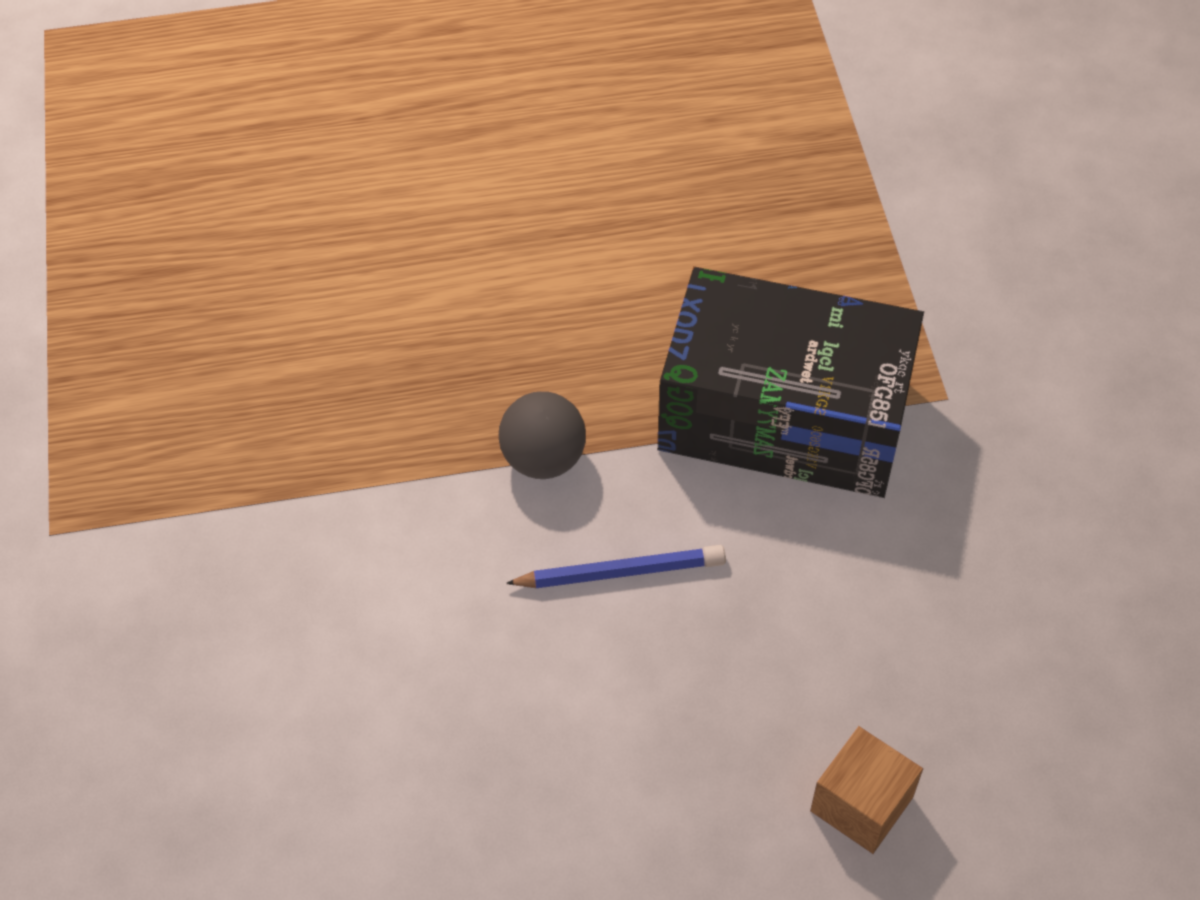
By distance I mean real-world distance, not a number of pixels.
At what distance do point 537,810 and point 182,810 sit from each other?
0.16m

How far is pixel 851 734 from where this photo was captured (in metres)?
0.82

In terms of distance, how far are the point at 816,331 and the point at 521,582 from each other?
0.18m

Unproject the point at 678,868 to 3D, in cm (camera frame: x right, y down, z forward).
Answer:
(3.4, 18.1, 78.7)

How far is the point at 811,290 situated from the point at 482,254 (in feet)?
0.63

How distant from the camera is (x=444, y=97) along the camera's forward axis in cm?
103.9

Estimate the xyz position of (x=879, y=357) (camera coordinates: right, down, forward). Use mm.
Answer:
(132, -44, 860)

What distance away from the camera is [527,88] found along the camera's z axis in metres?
1.04

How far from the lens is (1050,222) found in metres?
0.98

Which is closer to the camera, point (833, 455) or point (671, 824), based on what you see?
point (671, 824)

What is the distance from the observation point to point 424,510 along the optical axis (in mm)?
888

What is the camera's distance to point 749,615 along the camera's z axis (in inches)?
33.65

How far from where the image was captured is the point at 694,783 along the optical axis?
80.9cm

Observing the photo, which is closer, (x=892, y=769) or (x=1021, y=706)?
(x=892, y=769)

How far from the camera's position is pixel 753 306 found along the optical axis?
2.879 ft

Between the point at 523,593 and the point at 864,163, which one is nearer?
the point at 523,593

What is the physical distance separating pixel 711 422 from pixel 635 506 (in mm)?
57
